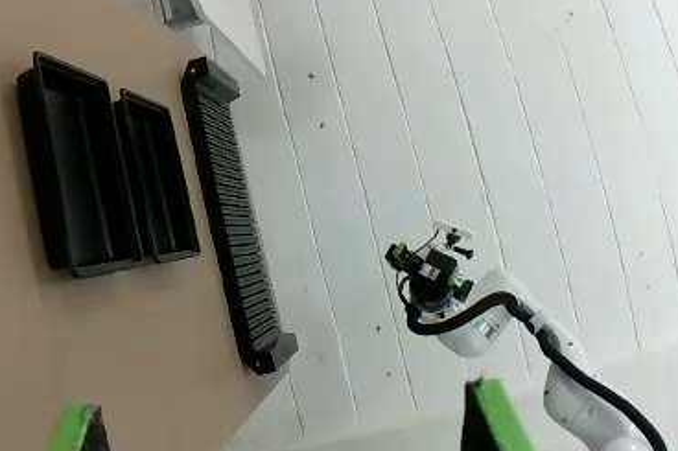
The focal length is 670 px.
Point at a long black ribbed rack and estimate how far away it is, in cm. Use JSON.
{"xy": [207, 87], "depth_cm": 100.3}
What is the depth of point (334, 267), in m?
2.118
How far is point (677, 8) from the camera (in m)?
1.945
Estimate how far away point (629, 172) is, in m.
1.951
